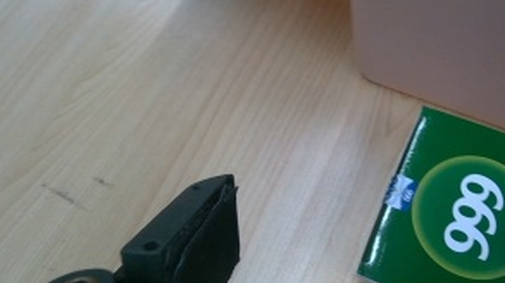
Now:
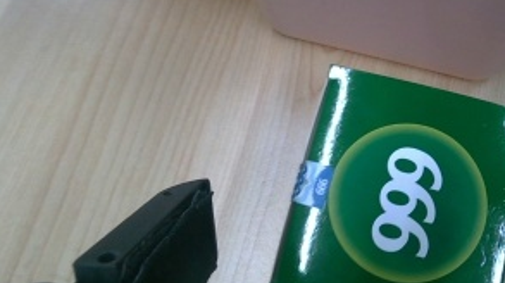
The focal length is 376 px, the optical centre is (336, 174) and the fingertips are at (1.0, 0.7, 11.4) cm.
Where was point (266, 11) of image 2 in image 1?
[360, 57]
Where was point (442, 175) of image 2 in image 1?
[503, 199]
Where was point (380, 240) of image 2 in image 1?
[450, 242]
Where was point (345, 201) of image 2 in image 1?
[425, 208]
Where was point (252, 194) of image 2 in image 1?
[329, 205]
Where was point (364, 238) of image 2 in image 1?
[438, 239]
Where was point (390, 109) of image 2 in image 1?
[465, 144]
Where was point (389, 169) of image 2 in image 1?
[462, 189]
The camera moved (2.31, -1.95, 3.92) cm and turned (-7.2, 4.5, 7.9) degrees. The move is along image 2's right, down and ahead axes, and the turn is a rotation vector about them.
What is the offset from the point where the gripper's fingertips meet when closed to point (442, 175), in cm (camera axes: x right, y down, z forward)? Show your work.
In image 1: (503, 199)
Lens distortion: small
With the camera's turn undone = (503, 199) rotated by (7.2, -4.5, -7.9) degrees = (468, 131)
Shift in y = 131 - 175 = -44 px
Pixels from centre = 131 - 174 = -43 px
Depth = (focal length · move down - pixels from centre · move ahead) / shift = (376 · (-1.95) - (-43) · 3.92) / (-44) = (-733.2 - (-168.56)) / (-44) = -564.64 / (-44) = 12.8 cm
Right of the camera = (x - centre x) · depth / focal length = (442 - 336) · 12.8 / 376 = 3.6 cm
Down from the camera = (y - centre y) · depth / focal length = (175 - 174) · 12.8 / 376 = 0.0 cm
From the fingertips = (right, down, depth) - fingertips = (3.6, 0.0, 12.8) - (1.0, 0.7, 11.4) = (2.6, -0.7, 1.4) cm
If I closed now, would that point be between the fingertips? no
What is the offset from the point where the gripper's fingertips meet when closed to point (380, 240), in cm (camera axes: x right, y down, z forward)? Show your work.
In image 1: (450, 242)
Lens distortion: small
With the camera's turn undone = (450, 242) rotated by (7.2, -4.5, -7.9) degrees = (422, 180)
Shift in y = 180 - 240 = -60 px
Pixels from centre = 180 - 174 = 6 px
Depth = (focal length · move down - pixels from centre · move ahead) / shift = (376 · (-1.95) - 6 · 3.92) / (-60) = (-733.2 - 23.52) / (-60) = -756.72 / (-60) = 12.6 cm
Right of the camera = (x - centre x) · depth / focal length = (380 - 336) · 12.6 / 376 = 1.5 cm
Down from the camera = (y - centre y) · depth / focal length = (240 - 174) · 12.6 / 376 = 2.2 cm
From the fingertips = (right, down, depth) - fingertips = (1.5, 2.2, 12.6) - (1.0, 0.7, 11.4) = (0.5, 1.5, 1.2) cm
If I closed now, would that point be between the fingertips? maybe
